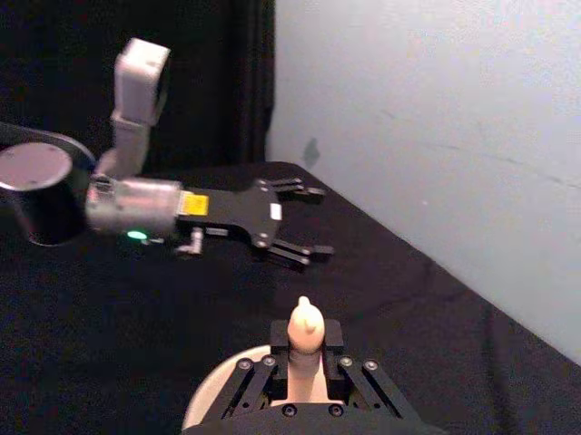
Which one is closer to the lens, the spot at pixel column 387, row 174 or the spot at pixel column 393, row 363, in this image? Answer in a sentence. The spot at pixel column 393, row 363 is the nearer one.
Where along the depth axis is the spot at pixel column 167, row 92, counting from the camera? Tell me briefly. 851 mm from the camera.
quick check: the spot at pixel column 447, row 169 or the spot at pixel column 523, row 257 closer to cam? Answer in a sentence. Pretty sure it's the spot at pixel column 523, row 257.
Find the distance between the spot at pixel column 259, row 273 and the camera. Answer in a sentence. It's about 471 mm away.
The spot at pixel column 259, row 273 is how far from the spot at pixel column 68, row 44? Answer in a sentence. The distance is about 655 mm.
